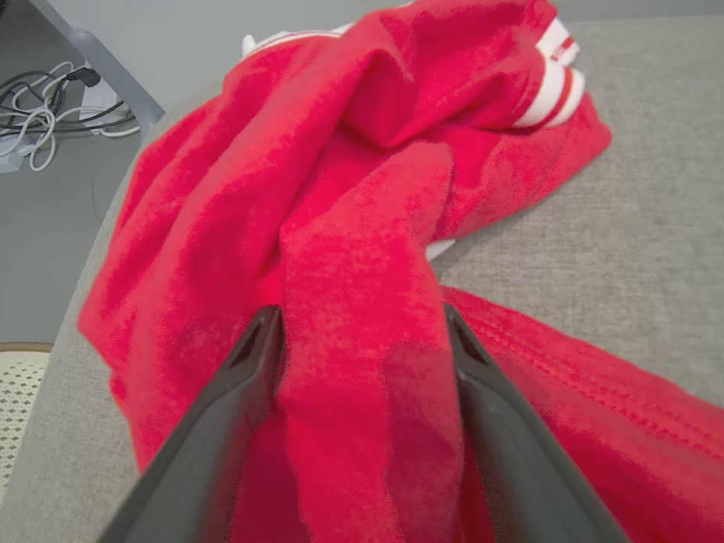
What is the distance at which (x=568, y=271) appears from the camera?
0.12m

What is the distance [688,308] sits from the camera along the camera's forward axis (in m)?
0.11

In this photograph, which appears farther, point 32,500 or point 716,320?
point 32,500

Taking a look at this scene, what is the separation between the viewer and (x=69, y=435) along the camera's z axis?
149 mm

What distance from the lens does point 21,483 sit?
0.15 meters

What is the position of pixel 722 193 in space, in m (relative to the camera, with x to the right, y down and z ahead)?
(0.127, -0.027, 0.125)

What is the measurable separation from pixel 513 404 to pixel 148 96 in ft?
2.37

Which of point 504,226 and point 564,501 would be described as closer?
point 564,501

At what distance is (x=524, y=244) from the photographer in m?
0.13

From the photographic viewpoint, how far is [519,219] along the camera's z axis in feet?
0.45

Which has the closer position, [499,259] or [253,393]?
[253,393]

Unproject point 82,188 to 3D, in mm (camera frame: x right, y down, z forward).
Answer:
(-596, -178, 787)

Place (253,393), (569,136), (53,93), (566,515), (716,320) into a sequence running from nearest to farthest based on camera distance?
(566,515) < (253,393) < (716,320) < (569,136) < (53,93)

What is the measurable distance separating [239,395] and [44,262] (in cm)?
91.4

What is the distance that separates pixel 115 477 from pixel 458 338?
134mm

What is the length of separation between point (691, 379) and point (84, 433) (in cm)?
21.0

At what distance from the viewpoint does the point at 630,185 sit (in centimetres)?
13.4

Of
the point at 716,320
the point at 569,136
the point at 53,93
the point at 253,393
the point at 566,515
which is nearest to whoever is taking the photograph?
the point at 566,515

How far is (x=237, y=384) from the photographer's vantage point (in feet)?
0.25

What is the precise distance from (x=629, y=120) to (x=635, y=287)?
0.248 ft

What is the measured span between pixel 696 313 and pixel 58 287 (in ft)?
3.00

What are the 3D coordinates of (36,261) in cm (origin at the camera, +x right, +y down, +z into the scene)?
(-66.2, -2.0, 74.9)

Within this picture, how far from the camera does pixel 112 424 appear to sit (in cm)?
14.4
